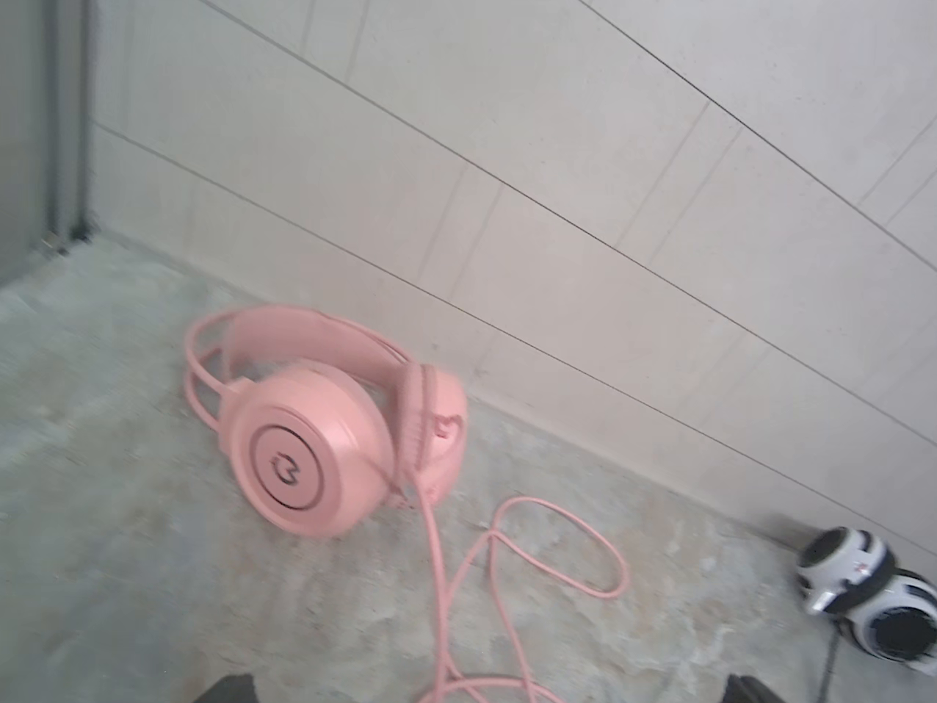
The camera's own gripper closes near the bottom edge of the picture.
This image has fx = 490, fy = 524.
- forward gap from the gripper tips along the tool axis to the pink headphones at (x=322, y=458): 18 centimetres
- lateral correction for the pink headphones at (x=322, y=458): left
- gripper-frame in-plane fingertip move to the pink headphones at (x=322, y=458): 9 centimetres left; 6 centimetres down
